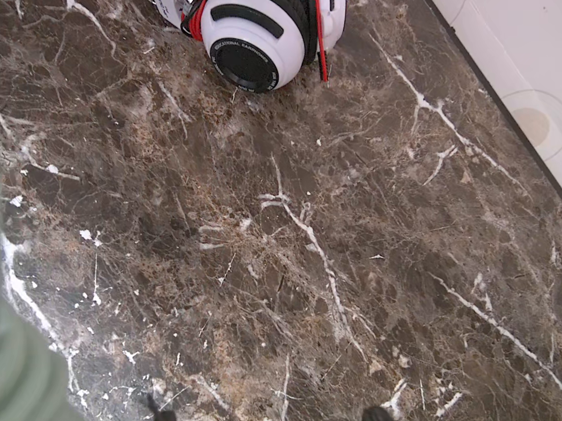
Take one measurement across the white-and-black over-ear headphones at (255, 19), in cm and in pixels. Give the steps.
Actual size: about 17.5 cm
Opposite edges: (166, 19), (344, 19)
Apparent size = 344 - 166 = 178 px
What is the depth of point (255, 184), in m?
0.345
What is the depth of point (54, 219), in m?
0.298
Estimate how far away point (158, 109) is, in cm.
33.1
